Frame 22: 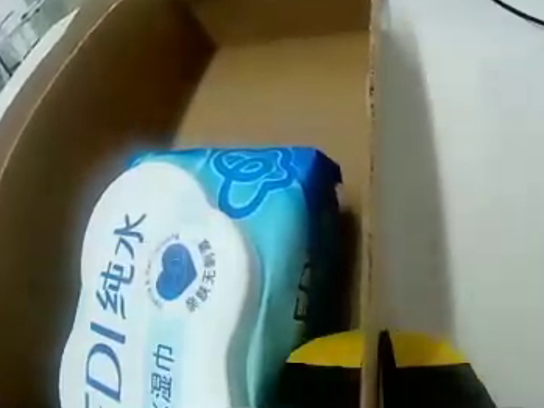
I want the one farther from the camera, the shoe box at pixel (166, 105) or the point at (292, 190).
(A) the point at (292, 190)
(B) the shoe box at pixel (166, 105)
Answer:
(B)
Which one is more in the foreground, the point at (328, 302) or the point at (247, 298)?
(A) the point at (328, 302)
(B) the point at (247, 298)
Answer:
(B)
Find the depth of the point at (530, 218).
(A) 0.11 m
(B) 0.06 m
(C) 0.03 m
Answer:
(A)
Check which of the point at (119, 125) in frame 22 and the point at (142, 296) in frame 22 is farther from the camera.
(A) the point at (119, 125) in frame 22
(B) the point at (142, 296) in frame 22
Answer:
(A)
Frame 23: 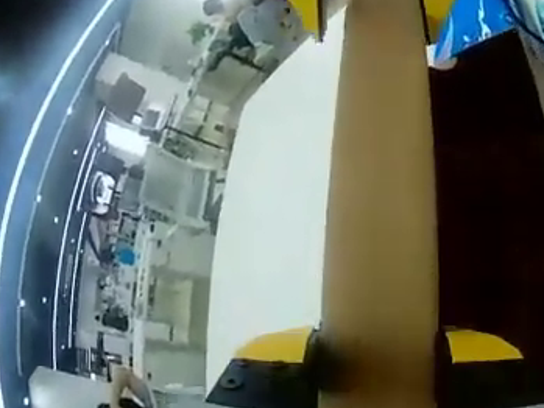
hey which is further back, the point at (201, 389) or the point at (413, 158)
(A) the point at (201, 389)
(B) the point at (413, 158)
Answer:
(A)
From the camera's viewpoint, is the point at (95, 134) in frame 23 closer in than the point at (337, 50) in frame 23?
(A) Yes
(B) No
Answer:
(B)
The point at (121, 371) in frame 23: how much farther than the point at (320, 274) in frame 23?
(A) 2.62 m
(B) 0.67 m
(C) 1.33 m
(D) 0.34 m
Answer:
(C)
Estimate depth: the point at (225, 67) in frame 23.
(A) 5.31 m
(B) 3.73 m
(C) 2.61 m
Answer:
(B)
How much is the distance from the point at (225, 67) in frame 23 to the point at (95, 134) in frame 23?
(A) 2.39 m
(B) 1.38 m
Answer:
(A)
